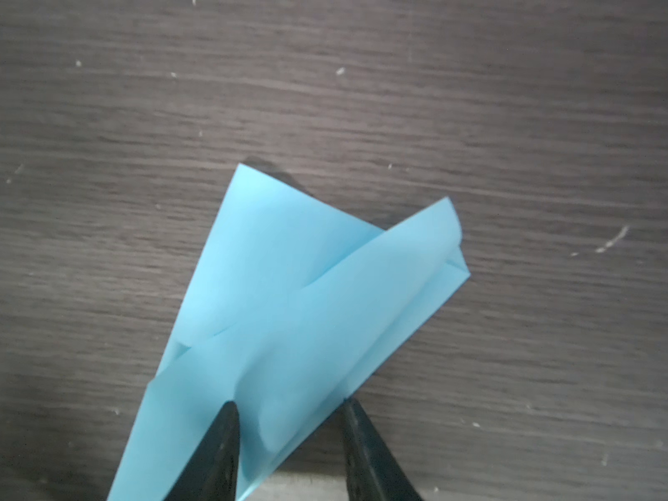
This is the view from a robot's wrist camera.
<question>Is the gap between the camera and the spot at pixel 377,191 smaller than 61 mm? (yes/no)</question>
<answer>No.</answer>
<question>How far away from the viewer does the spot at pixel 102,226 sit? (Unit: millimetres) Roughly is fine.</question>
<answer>87 mm.</answer>
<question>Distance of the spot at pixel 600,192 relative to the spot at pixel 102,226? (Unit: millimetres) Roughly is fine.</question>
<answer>166 mm.</answer>
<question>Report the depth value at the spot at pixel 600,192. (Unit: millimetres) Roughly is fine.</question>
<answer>102 mm.</answer>
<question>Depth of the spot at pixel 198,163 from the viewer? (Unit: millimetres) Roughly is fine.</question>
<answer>90 mm.</answer>
